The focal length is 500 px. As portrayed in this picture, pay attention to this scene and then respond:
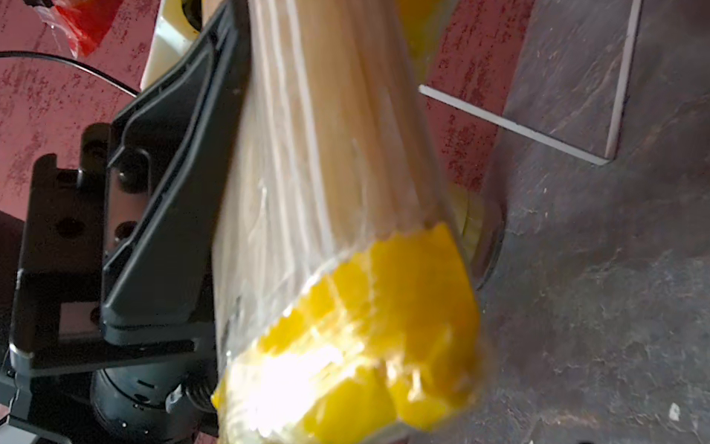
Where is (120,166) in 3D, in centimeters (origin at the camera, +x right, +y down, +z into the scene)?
(-6.7, -1.6, 15.9)

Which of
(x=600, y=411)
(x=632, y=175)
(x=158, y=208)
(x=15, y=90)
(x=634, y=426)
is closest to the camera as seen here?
(x=158, y=208)

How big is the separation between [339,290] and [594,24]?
1.582ft

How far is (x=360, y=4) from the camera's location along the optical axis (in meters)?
0.082

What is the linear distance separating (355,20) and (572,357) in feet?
0.999

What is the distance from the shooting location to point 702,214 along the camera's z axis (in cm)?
23.4

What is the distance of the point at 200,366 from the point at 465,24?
2.336 ft

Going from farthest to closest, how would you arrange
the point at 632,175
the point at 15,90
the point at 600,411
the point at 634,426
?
1. the point at 15,90
2. the point at 632,175
3. the point at 600,411
4. the point at 634,426

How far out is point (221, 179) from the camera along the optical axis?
12.3 centimetres

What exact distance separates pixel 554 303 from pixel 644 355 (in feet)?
0.396

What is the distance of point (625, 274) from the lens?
0.288m

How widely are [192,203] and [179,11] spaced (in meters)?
0.110

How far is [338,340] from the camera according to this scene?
0.217ft

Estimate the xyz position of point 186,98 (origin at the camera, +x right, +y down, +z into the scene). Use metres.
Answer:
(-0.042, -0.030, 0.137)

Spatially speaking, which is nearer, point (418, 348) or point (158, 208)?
point (418, 348)

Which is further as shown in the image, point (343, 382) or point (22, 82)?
point (22, 82)

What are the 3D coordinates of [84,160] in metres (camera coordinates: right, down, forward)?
(-0.080, -0.018, 0.165)

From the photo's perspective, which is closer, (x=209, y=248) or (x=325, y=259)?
(x=325, y=259)

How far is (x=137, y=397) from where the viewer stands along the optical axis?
201 mm

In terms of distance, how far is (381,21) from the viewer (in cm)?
8.1

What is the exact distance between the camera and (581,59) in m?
0.454

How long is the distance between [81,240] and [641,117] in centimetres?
32.5

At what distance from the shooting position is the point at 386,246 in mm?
65
